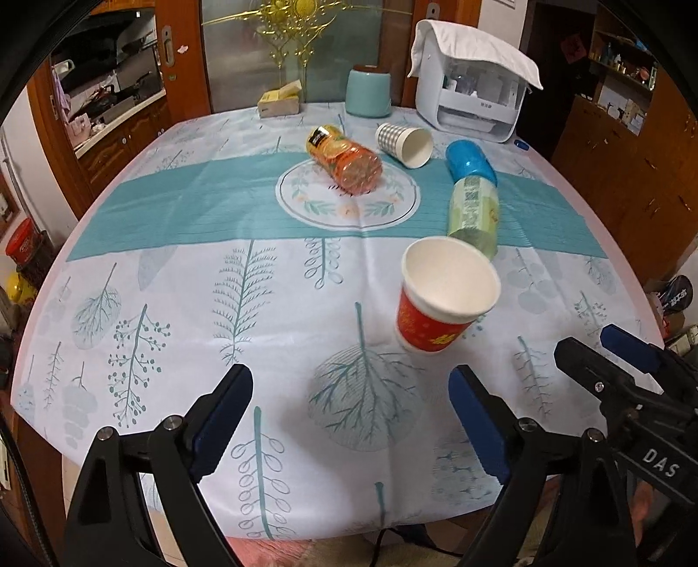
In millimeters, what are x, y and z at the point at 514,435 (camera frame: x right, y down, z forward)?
(52, 44, 64)

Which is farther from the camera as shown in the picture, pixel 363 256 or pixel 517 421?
pixel 363 256

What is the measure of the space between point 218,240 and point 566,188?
0.753 metres

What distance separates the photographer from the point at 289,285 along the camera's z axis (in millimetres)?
252

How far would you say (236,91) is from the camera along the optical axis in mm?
585

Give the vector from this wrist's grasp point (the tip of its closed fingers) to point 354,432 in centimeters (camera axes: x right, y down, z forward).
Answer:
(0.5, 6.6, 4.9)

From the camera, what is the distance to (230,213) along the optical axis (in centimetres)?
31.3

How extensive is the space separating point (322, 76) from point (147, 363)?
819mm

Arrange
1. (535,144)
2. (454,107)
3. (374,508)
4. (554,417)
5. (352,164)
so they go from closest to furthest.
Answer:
(374,508) → (554,417) → (352,164) → (454,107) → (535,144)

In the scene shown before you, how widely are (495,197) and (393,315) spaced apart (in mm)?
195

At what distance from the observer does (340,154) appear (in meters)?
0.308

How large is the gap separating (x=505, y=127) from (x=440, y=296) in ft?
2.181

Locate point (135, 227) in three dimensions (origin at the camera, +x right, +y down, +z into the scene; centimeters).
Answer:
(-31.9, -10.4, 30.0)

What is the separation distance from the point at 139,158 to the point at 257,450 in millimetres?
701

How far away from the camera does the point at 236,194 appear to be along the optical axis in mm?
338

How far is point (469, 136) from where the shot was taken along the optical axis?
0.543 metres

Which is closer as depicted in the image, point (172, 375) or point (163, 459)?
point (163, 459)

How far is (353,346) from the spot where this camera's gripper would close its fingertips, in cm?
8.9

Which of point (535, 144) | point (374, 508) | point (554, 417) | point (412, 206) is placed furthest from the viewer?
point (535, 144)

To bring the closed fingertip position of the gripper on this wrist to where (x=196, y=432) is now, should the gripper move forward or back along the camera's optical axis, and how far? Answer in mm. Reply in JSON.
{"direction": "back", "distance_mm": 64}

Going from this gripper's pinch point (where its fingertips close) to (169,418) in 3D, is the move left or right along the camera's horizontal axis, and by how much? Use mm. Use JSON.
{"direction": "left", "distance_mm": 60}

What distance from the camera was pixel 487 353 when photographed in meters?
0.220

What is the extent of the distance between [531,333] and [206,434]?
290 millimetres

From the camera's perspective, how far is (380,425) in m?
0.182

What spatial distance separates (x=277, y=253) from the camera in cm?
27.6

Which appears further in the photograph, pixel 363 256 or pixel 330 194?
pixel 330 194

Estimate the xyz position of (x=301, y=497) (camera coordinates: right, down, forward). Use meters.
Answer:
(-0.032, 0.142, 0.148)
